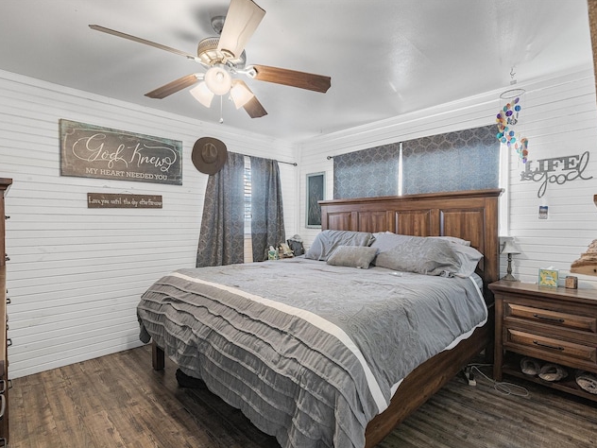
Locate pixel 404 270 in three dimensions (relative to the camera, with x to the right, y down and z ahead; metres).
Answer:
(0.94, 0.42, 2.93)

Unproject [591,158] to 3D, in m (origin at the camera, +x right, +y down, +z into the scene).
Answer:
(2.32, -0.52, 2.61)

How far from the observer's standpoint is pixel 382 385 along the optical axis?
151cm

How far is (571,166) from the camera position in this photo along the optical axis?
2709 mm

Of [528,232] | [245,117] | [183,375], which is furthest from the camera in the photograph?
[245,117]

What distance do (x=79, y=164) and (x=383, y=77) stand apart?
2.90 m

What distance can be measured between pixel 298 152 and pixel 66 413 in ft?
13.3

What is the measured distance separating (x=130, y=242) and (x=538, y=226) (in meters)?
3.90

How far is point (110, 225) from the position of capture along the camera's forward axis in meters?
3.33

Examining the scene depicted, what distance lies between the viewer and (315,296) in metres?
1.96

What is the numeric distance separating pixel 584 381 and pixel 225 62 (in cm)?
325

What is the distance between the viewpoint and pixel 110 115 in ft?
10.9

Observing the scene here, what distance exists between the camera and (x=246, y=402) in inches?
66.2

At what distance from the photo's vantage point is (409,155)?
379cm

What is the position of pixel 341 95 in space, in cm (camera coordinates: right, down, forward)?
(42, -125, 322)

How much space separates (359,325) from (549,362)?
6.52 ft

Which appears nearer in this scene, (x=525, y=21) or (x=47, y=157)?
(x=525, y=21)

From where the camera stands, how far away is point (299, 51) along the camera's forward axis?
2.39 metres

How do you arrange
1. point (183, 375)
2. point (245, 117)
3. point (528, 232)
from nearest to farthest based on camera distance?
point (183, 375)
point (528, 232)
point (245, 117)

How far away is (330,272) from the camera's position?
2.91m

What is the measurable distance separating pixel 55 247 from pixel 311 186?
3174mm

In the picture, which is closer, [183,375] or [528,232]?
[183,375]

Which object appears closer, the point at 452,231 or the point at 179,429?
the point at 179,429
